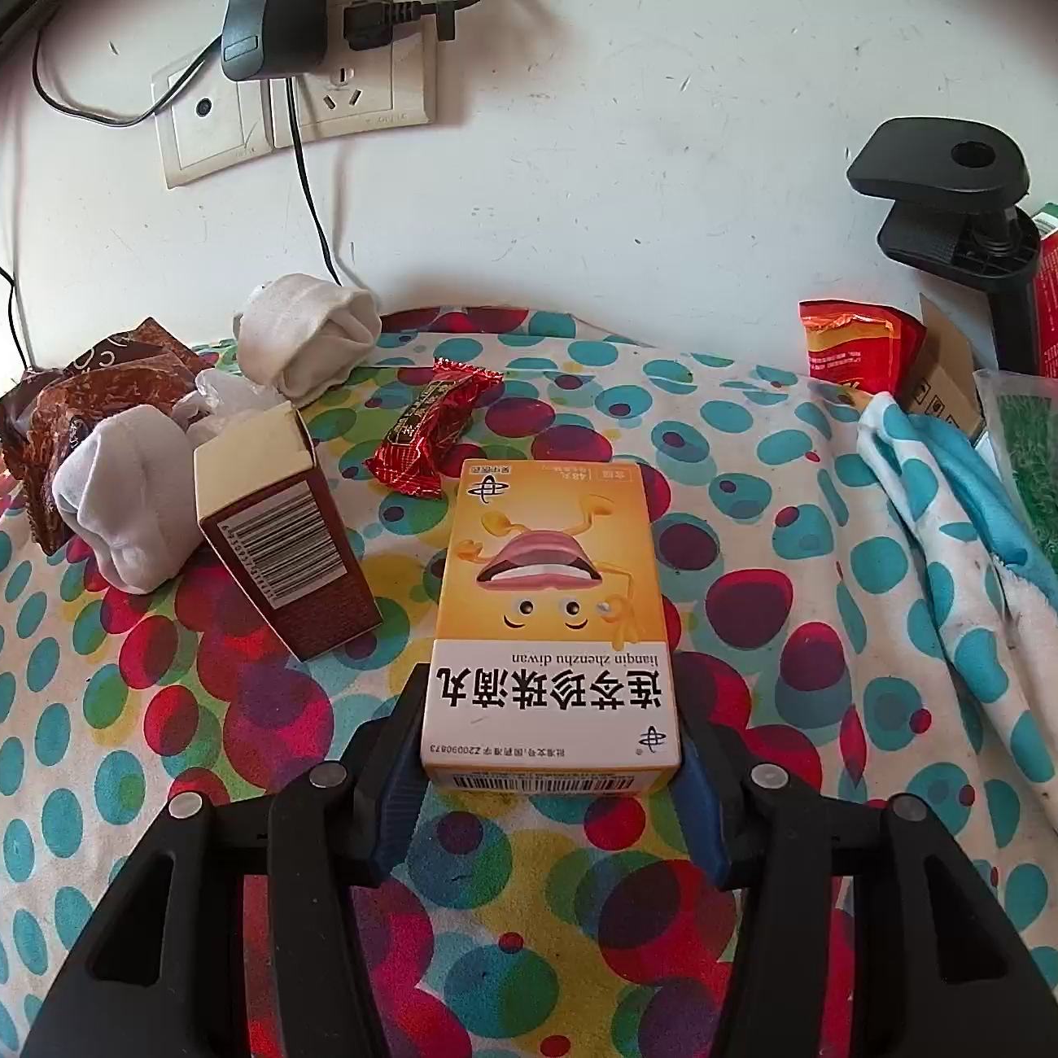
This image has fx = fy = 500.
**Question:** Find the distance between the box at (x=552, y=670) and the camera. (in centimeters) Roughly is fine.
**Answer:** 10

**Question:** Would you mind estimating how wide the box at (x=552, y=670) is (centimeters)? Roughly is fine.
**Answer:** 5

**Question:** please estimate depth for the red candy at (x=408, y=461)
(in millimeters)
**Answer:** 164

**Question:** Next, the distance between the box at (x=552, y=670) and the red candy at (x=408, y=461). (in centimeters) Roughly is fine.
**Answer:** 10

